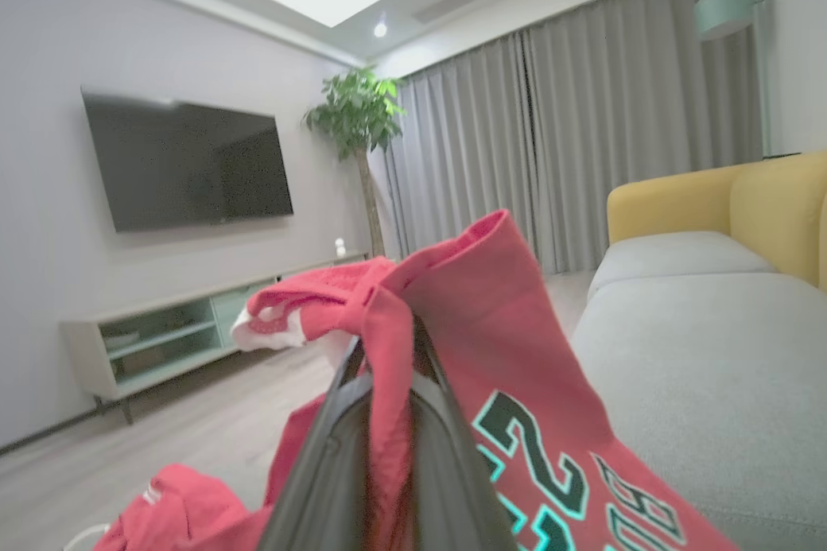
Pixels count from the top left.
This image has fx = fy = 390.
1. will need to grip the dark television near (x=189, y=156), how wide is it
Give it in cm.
70.1 cm
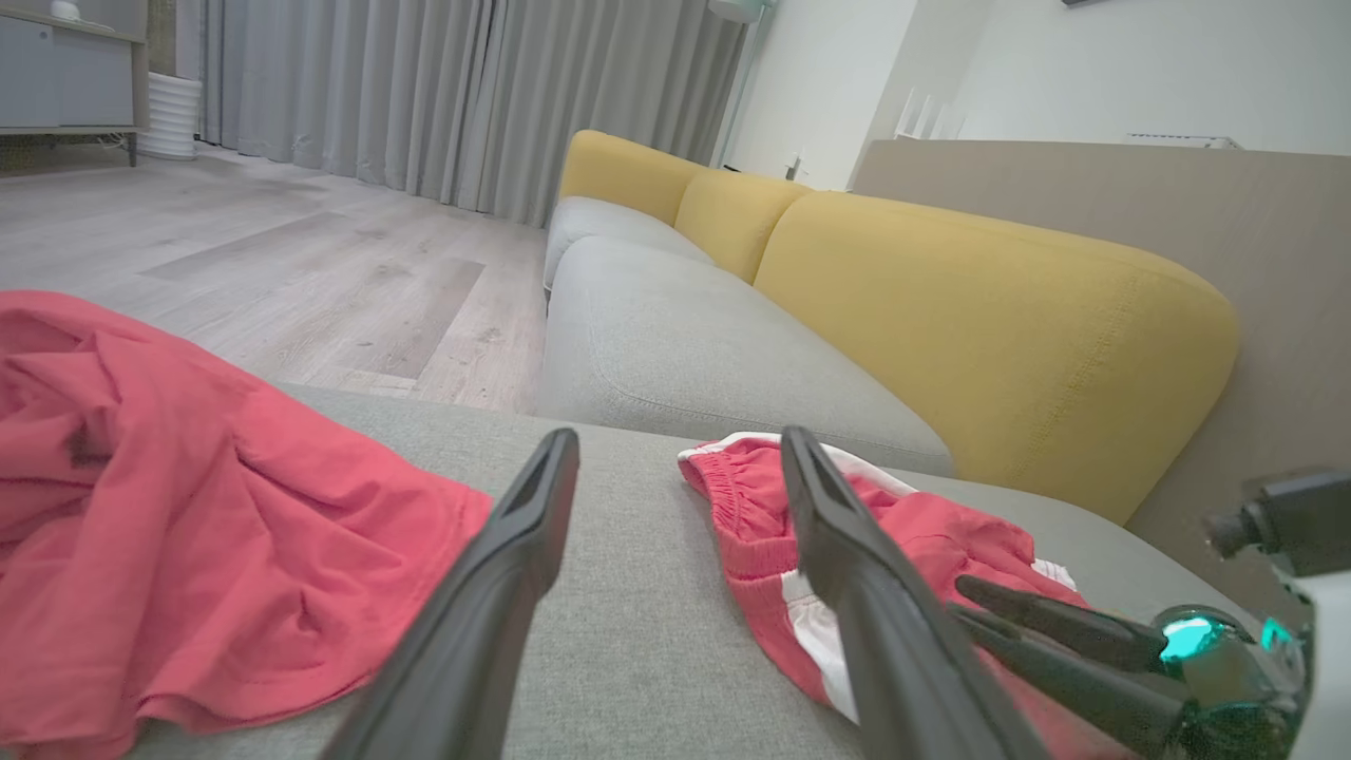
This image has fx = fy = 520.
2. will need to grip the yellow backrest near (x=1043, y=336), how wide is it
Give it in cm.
40.3 cm
